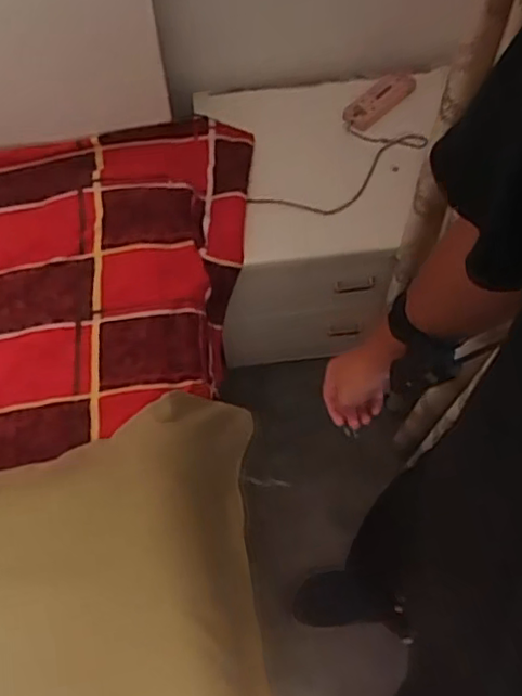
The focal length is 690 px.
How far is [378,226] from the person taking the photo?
1116mm

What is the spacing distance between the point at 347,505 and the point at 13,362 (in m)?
0.739

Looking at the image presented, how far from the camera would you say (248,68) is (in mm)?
1204

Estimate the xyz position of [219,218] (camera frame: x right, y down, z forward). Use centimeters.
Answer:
(-6.6, -20.5, 110.4)

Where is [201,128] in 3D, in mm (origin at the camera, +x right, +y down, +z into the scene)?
(-98, -365, 1160)

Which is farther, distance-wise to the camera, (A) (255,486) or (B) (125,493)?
(A) (255,486)

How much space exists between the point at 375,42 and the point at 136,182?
498 mm

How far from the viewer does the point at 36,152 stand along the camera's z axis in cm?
116.0

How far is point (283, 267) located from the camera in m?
1.125

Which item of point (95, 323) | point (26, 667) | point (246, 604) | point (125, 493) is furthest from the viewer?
point (95, 323)

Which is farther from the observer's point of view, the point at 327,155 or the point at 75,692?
the point at 327,155

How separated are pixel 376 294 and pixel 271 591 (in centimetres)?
59.9

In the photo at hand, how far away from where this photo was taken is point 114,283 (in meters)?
1.066

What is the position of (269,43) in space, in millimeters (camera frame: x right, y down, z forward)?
(13, -506, 1165)

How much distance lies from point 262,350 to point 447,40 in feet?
2.248

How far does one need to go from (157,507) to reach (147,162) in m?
0.601

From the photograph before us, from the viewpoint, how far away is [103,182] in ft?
3.699

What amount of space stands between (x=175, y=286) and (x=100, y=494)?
0.378 metres

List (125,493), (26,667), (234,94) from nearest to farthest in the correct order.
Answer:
1. (26,667)
2. (125,493)
3. (234,94)

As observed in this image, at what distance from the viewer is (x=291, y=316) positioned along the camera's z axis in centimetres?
130.2

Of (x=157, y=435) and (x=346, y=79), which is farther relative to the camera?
(x=346, y=79)

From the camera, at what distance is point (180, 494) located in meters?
0.841

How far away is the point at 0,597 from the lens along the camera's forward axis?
747 millimetres
